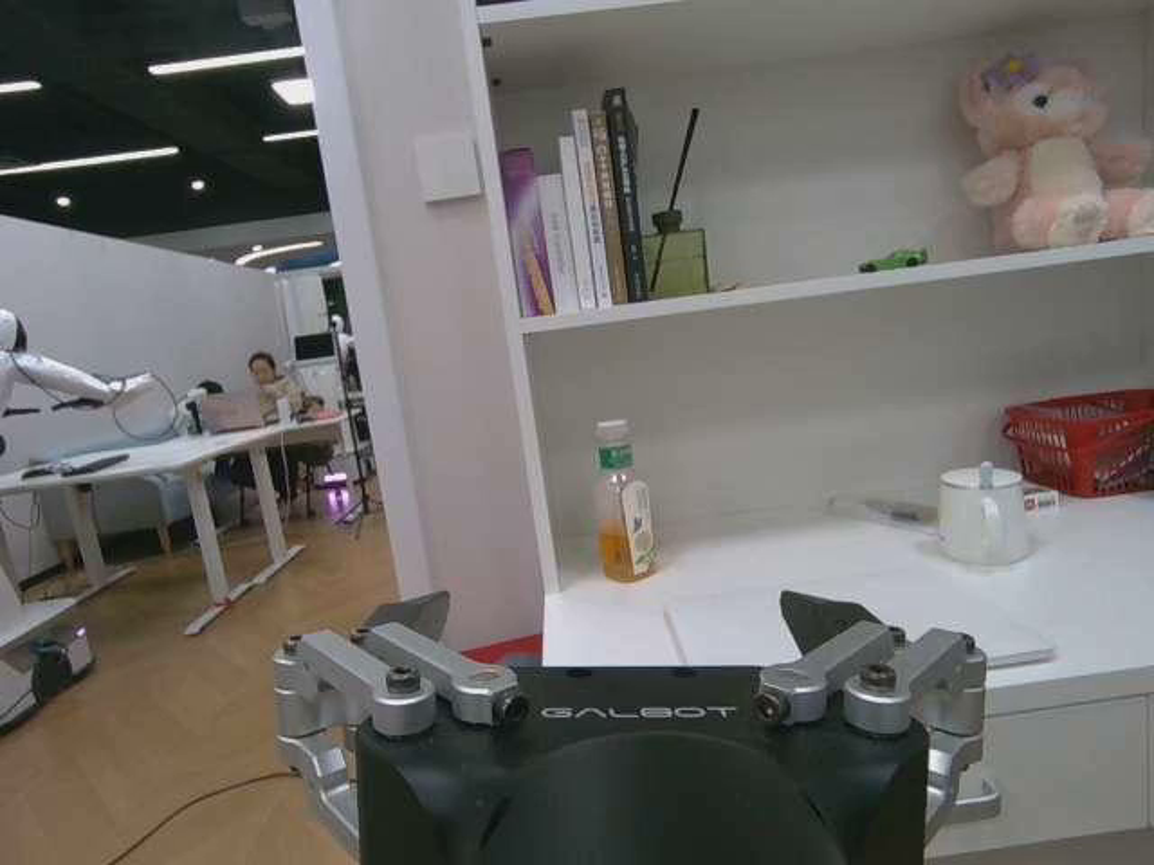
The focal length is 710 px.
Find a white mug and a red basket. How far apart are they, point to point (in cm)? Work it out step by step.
White mug: at (983, 514), depth ~ 78.8 cm
Red basket: at (1086, 442), depth ~ 95.3 cm
Difference in the image plane ~ 24.9 cm
Depth difference = 95.3 - 78.8 = 16.5 cm
Distance = sqrt(difference in the image plane**2 + depth difference**2) = sqrt(24.9**2 + 16.5**2) = 29.9 cm
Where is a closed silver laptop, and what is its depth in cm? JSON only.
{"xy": [741, 622], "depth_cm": 72.3}
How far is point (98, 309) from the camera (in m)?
4.258
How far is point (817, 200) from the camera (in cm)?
105.6
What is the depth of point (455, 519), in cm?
112.3
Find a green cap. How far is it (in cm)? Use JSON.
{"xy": [613, 431], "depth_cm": 88.0}
